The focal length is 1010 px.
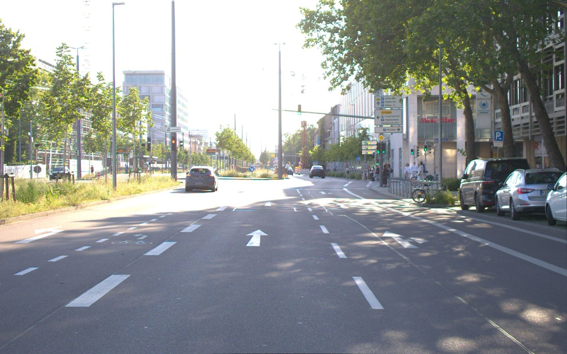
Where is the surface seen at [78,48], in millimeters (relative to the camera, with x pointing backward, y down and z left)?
(-39834, -4881, 7990)

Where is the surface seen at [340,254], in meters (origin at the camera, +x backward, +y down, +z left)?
(-16.94, 1.35, -0.98)

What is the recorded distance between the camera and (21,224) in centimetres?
2371

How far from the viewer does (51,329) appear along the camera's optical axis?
30.0 feet

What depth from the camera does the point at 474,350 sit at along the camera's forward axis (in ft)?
27.0

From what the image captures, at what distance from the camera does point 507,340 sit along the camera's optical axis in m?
8.82

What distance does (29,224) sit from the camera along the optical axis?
23795mm

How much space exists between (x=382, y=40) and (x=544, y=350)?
32409mm

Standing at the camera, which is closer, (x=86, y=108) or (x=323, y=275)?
(x=323, y=275)

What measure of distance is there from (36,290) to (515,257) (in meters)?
8.64

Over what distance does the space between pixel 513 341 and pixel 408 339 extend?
911mm

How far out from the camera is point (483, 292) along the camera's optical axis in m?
12.4

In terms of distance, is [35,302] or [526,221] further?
[526,221]

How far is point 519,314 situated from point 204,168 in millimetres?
47750

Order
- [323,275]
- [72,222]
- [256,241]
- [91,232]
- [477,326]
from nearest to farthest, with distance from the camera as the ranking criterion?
[477,326], [323,275], [256,241], [91,232], [72,222]

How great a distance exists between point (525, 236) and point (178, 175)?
47979 millimetres

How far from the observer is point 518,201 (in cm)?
3014

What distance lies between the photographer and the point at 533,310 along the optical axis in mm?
10694

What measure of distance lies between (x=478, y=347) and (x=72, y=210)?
2327 centimetres

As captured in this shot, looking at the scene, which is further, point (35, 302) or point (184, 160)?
point (184, 160)

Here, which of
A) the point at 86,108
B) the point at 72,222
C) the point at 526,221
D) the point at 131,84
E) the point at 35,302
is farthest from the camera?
the point at 131,84

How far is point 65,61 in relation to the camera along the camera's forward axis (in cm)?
3917

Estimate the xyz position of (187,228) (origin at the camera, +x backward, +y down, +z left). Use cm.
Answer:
(-2311, 125, 214)
